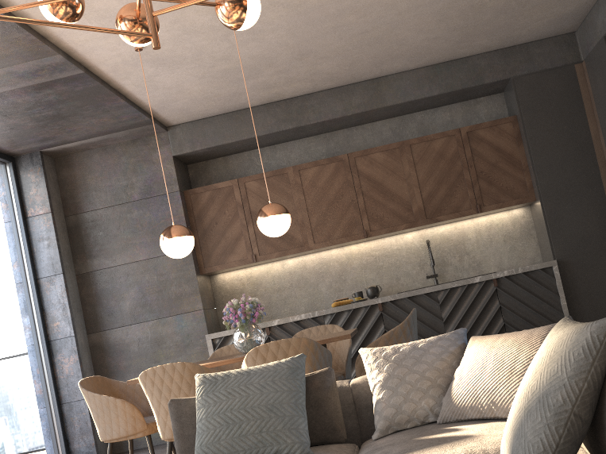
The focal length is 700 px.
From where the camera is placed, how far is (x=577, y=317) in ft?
21.0

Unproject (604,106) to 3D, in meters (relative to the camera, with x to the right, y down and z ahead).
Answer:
(2.73, -1.09, 6.27)

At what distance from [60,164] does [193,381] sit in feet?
13.0

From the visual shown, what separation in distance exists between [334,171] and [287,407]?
14.0ft

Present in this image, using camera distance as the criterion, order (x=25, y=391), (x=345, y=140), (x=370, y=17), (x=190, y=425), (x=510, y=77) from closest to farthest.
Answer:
(x=190, y=425) → (x=370, y=17) → (x=25, y=391) → (x=510, y=77) → (x=345, y=140)

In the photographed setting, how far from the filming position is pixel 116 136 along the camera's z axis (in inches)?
274

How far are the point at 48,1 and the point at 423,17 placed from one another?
3.53 metres

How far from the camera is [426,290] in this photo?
652 cm

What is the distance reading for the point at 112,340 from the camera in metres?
6.99

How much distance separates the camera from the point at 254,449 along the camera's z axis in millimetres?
2882

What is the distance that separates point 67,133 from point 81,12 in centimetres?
360

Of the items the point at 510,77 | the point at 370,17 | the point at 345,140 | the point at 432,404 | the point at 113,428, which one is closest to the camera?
the point at 432,404

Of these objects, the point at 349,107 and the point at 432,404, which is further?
the point at 349,107

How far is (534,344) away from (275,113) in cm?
471

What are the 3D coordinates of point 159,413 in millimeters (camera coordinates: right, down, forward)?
(-837, 1087, 4096)

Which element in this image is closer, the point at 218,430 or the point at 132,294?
the point at 218,430

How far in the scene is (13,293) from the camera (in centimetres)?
641

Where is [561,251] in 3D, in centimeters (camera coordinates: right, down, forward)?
(243, 23, 648)

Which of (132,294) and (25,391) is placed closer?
(25,391)

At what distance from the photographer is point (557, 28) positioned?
6515 mm

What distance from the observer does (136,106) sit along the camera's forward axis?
20.7ft

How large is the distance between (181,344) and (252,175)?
191 cm

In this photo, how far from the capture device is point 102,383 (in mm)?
5053
